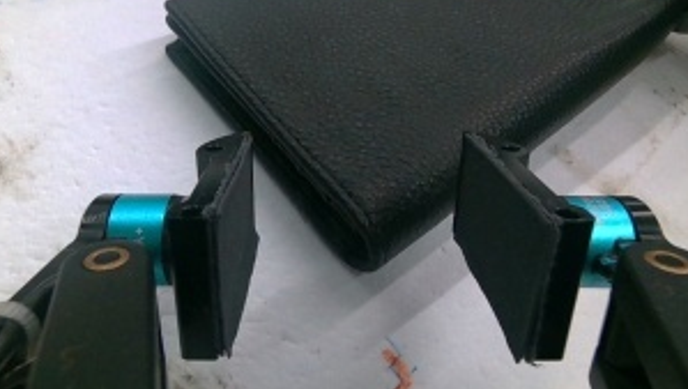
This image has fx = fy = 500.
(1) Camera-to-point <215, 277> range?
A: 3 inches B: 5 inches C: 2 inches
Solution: A
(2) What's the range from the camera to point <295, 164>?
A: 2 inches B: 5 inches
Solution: B
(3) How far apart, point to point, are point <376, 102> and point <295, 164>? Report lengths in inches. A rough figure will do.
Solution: 1 inch
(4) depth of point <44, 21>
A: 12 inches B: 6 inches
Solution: B
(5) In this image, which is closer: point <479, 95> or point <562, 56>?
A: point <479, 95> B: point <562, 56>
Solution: A
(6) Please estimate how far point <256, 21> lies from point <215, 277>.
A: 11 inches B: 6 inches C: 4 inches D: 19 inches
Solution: C
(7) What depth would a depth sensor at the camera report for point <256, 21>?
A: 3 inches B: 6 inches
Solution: B
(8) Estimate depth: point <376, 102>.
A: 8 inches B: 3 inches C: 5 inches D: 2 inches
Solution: C
